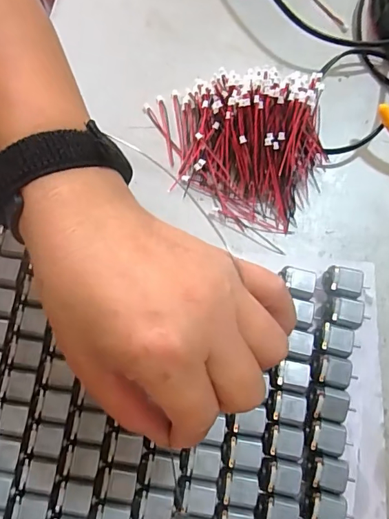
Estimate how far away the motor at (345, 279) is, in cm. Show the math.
Opposite edges: (322, 282), (364, 282)
True size ≈ 2.8 cm
Size in the image = 364 - 322 = 42 px
Focal length ≈ 450 px
Distance = focal length × true size / size in the image = 450 × 2.8 / 42 = 30.0 cm
